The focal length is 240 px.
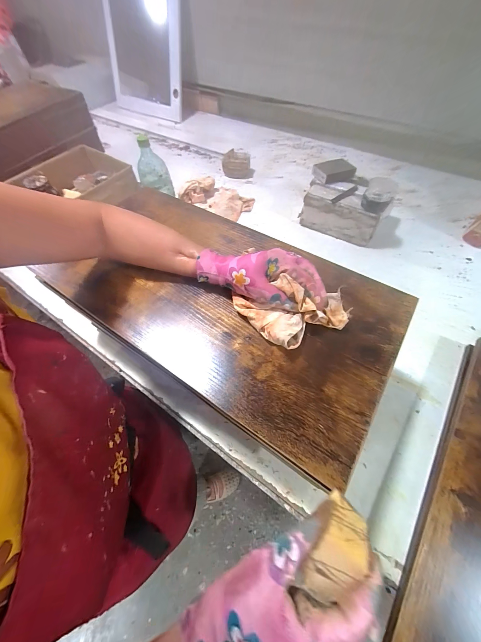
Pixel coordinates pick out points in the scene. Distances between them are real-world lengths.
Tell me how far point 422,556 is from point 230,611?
0.291 meters

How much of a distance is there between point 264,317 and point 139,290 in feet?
0.642

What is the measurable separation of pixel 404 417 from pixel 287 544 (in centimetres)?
37.0

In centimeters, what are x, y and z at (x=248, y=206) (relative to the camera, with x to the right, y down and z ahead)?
(2.5, -37.6, 78.8)

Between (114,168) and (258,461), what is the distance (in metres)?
0.942

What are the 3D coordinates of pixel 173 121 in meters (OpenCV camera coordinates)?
(-0.314, -0.930, 1.122)

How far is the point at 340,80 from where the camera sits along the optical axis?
32.64 inches

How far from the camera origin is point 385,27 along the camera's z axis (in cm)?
63.5

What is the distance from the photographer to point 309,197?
65.2cm

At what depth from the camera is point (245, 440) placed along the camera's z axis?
1.440 feet

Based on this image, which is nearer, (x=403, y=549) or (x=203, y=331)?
(x=203, y=331)

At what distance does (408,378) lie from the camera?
484 millimetres

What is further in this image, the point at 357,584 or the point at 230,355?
the point at 230,355

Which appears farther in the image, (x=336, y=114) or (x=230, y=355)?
(x=336, y=114)

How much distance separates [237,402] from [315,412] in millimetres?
87

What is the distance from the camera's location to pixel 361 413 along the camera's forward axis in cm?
26.5

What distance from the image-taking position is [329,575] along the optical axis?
0.177m

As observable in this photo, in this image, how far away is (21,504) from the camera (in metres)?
0.159

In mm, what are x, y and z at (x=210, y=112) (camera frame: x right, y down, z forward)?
(-145, -1025, 1181)

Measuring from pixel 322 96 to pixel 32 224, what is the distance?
110.9 cm

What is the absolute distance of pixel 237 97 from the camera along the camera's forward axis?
41.59 inches

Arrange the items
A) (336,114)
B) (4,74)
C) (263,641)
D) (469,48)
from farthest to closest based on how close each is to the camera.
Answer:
(4,74) → (336,114) → (469,48) → (263,641)

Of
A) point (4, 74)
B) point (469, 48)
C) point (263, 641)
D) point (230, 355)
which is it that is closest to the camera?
point (263, 641)
